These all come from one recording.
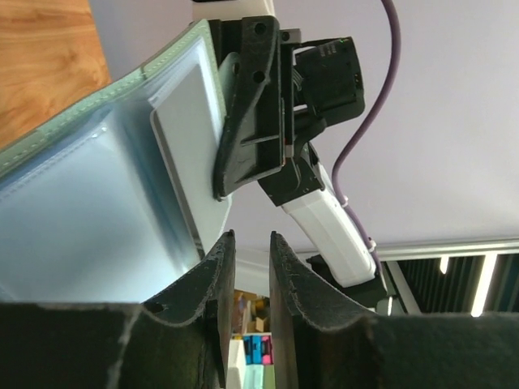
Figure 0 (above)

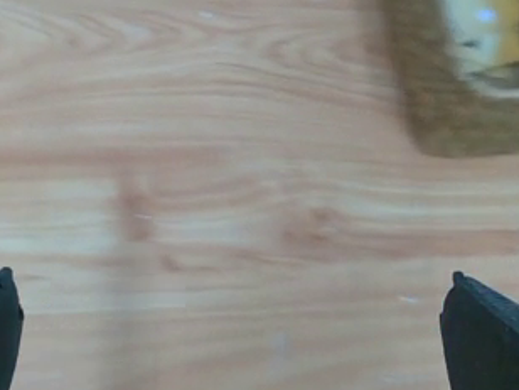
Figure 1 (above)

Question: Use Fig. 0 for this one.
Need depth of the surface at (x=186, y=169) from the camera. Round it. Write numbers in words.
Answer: fifteen centimetres

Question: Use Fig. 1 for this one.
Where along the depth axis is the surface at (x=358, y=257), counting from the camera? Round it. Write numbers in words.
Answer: thirty-six centimetres

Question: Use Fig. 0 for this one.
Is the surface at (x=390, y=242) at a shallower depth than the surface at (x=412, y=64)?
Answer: no

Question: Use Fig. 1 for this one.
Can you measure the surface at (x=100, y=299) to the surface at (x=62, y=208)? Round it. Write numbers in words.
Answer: five centimetres

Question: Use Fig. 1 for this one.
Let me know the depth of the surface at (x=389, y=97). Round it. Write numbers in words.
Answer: thirty-nine centimetres

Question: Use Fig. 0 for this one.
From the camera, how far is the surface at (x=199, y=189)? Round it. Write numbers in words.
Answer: seventeen centimetres

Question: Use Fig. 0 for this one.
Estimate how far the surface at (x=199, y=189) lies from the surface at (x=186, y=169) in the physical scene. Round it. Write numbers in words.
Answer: two centimetres

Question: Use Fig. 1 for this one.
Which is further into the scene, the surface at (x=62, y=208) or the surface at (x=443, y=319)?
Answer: the surface at (x=62, y=208)

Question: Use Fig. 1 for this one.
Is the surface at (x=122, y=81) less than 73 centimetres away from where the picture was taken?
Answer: yes

